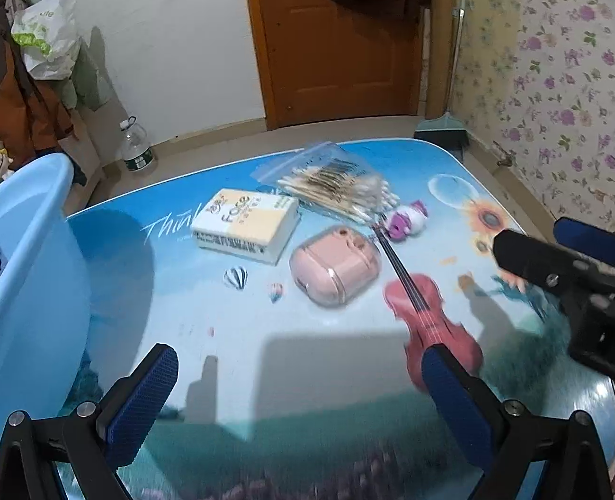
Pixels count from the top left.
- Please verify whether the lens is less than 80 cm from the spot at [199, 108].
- No.
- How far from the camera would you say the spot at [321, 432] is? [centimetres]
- Its depth is about 11.7 cm.
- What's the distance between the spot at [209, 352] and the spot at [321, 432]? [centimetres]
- About 7.4 cm, straight-line.
